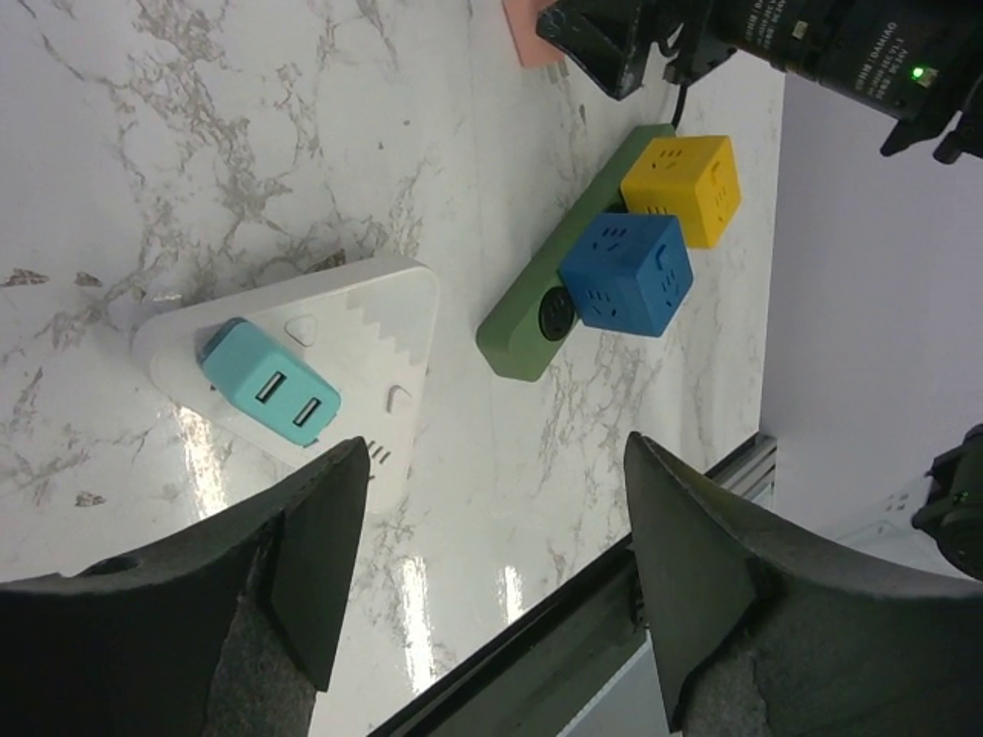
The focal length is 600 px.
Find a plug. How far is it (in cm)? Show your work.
Location: (257, 375)
Edge pixels: (246, 413), (290, 354)
Span in pixels = √((290 − 246)² + (413 − 354)²) = 74 px
True span ≈ 2.6 cm
Distance from the camera = focal length × true span ÷ span in pixels = 600 × 2.6 ÷ 74 = 21.1 cm
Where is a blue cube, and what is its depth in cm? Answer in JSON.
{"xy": [625, 275], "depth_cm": 36.4}
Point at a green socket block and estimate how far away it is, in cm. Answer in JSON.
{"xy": [527, 329], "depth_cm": 38.9}
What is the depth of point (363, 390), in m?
0.292
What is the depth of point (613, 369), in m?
0.526
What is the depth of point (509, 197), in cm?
39.7
